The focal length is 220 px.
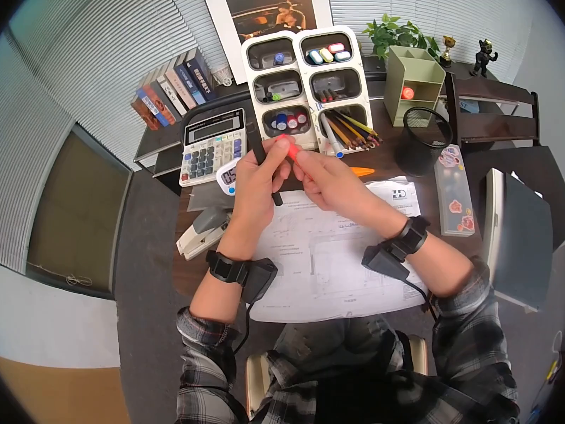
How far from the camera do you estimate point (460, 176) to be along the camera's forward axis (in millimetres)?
300

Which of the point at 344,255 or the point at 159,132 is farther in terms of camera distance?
the point at 159,132

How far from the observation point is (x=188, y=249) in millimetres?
356

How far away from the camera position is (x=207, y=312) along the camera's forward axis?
27.6 cm

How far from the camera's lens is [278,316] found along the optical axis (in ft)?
0.993

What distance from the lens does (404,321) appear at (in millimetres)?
779

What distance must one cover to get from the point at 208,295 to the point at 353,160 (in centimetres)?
32.6

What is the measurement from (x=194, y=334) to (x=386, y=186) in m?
0.378

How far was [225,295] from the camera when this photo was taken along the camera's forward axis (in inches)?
11.15

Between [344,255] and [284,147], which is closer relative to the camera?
[284,147]

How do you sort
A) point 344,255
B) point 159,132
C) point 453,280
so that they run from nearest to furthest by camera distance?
point 453,280 → point 344,255 → point 159,132

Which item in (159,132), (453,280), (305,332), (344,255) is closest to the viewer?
(453,280)

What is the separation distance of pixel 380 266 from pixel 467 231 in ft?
0.588

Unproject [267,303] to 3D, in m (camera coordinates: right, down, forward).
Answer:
(-0.023, 0.141, 0.314)

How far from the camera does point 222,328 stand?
0.274 m

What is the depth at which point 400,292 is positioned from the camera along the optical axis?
273 millimetres

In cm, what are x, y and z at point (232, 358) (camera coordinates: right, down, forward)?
(-8.4, 24.3, 29.3)

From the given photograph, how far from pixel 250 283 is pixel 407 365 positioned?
0.465m

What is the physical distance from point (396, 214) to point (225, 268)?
23.0 cm

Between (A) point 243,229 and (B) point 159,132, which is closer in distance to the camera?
(A) point 243,229

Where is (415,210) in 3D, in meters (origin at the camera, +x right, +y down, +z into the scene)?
(0.215, -0.002, 0.305)

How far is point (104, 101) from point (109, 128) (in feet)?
0.887

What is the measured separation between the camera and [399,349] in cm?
39.3
